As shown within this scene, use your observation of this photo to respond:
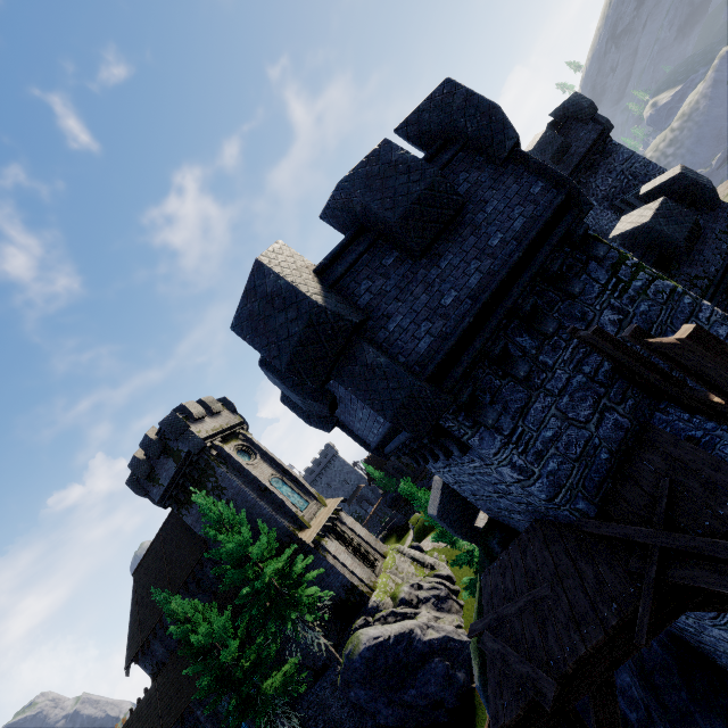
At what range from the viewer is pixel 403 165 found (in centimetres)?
616

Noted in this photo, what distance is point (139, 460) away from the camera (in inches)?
1107

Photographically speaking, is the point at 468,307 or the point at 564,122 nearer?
the point at 468,307

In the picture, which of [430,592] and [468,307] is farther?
[430,592]

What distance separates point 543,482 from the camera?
5625 millimetres

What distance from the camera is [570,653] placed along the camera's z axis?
13.9ft

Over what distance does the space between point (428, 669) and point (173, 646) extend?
917 inches

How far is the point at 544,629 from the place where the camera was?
4.85 metres

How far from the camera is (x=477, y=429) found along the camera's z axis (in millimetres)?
5820

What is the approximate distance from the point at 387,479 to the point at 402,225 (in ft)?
212

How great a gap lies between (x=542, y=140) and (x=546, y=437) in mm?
22995

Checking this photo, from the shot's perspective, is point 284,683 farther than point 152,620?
No

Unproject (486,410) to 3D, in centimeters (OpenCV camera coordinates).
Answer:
(194, 73, 578)

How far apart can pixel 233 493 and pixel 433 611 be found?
16.2 meters

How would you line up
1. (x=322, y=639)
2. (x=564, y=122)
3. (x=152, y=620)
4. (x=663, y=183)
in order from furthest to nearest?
(x=152, y=620) → (x=564, y=122) → (x=322, y=639) → (x=663, y=183)

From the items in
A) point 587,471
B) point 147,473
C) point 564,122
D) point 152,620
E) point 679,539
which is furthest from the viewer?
point 152,620

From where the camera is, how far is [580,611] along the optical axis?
4.52 m

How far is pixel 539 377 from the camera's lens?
6145 mm

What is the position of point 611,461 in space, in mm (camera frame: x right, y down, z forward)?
(3911, 1537, 5754)

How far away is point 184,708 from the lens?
26.1 metres

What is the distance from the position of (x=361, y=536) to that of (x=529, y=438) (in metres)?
27.5

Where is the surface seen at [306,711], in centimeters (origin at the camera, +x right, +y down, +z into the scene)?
(-369, 2233, 2339)

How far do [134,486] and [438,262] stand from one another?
3191cm
